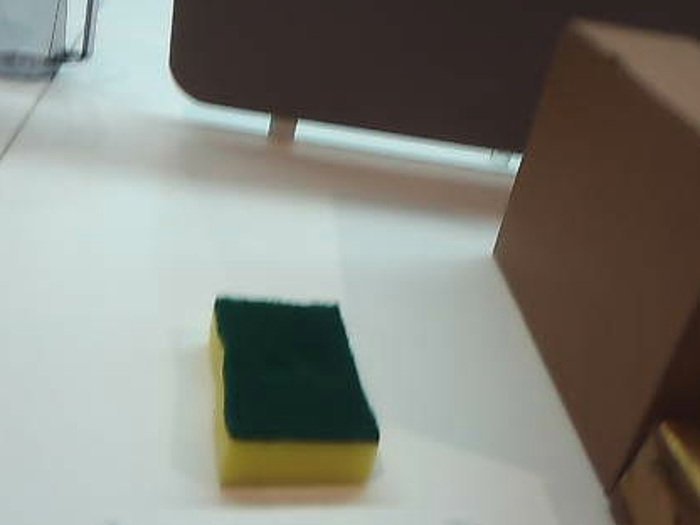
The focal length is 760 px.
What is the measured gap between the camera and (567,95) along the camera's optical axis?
1.556 feet

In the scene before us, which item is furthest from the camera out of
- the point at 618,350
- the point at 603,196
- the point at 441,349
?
the point at 441,349

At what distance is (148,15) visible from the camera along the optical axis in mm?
920

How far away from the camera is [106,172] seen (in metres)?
0.561

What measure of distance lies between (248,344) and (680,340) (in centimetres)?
20.1

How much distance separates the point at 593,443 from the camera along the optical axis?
1.318 feet

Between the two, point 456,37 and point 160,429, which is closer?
point 160,429

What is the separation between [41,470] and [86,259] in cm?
16.6

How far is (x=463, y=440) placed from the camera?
39.7cm

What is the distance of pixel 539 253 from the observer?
495mm

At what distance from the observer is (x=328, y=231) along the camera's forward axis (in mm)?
556

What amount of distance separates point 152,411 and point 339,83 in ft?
1.207

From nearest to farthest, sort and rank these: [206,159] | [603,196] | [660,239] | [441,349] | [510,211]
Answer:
1. [660,239]
2. [603,196]
3. [441,349]
4. [510,211]
5. [206,159]

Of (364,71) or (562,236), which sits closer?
(562,236)

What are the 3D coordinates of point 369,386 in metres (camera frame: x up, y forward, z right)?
(-0.068, 0.417, 0.011)

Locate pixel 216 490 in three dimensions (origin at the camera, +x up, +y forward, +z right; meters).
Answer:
(-0.100, 0.337, -0.058)

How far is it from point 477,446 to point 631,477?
76 mm

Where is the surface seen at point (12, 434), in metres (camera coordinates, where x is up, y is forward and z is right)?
(-0.076, 0.339, -0.148)

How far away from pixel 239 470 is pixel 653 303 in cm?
20.4

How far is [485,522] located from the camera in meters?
0.352

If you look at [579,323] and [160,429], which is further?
[579,323]

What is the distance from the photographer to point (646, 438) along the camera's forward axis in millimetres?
363

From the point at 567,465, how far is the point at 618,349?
0.066 metres
